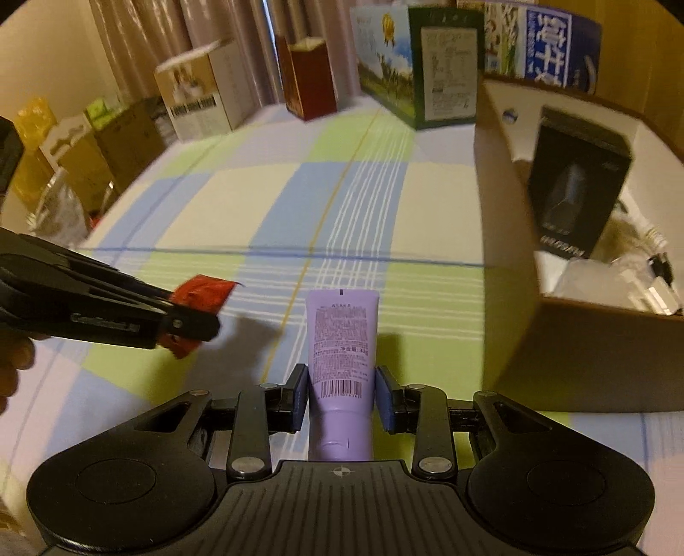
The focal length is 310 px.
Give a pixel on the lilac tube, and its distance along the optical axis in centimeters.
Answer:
[342,334], 14.9 centimeters

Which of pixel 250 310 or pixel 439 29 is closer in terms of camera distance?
pixel 250 310

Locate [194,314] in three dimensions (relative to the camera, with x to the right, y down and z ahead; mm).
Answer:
(-86, 10, 175)

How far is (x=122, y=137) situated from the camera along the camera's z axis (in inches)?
35.41

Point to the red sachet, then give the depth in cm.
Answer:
(200, 294), 20.5 cm

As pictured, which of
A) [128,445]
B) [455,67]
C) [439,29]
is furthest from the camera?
[455,67]

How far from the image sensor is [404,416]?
0.097 metres

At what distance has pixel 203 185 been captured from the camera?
0.421 meters

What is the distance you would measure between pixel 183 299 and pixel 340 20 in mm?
1360

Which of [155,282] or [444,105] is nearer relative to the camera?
[155,282]

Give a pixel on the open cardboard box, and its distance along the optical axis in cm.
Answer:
[599,350], 10.8 cm

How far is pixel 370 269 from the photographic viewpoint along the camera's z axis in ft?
0.905

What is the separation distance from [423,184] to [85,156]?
1.156 m

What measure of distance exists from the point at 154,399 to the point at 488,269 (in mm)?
287

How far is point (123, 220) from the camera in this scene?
1.360 feet

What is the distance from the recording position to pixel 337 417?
0.121 metres

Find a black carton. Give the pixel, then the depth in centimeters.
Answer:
[576, 183], 18.4 centimeters

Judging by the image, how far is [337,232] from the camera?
31.0 centimetres

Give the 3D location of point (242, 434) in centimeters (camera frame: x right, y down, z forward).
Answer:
(-2.4, 3.3, 7.0)

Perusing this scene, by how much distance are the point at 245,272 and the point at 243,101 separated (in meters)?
0.474

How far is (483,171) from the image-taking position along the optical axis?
27.8 centimetres
